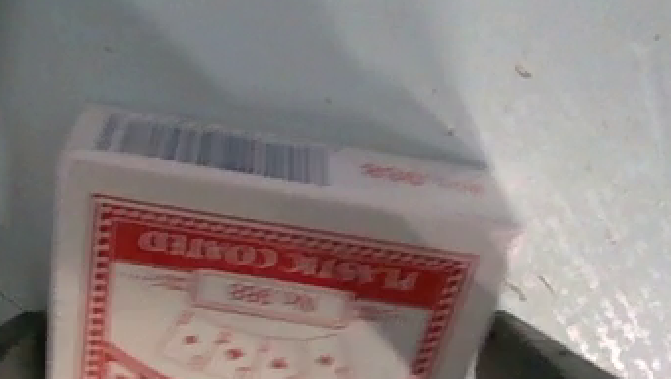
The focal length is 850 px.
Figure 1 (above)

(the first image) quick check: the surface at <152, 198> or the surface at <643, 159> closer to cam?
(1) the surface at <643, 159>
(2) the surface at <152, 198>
(2) the surface at <152, 198>

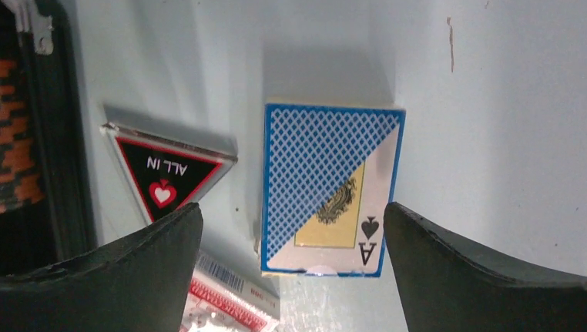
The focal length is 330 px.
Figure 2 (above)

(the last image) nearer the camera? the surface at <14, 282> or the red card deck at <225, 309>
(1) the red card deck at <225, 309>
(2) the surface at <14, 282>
(2) the surface at <14, 282>

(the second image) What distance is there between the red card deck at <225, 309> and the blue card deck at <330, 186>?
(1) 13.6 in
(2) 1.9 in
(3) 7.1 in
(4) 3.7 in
(4) 3.7 in

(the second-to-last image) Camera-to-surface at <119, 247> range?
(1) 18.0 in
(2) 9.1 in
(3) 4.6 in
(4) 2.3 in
(3) 4.6 in

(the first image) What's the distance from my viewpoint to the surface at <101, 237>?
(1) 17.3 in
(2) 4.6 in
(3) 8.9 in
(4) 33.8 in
(2) 4.6 in

